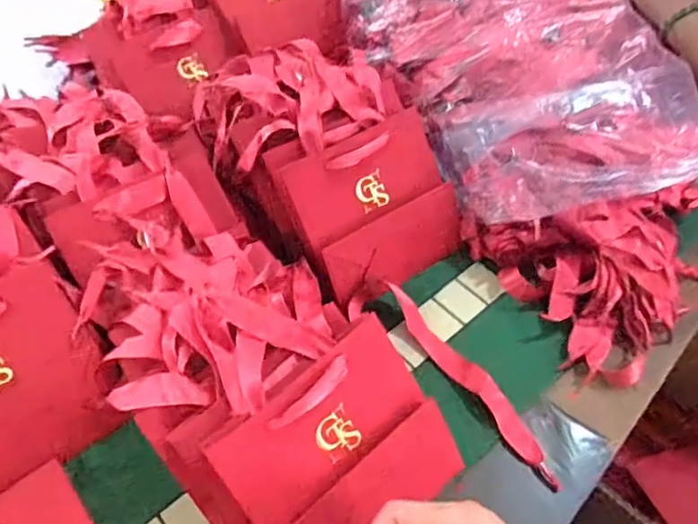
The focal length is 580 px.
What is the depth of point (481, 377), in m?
0.456
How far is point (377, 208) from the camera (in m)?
0.505
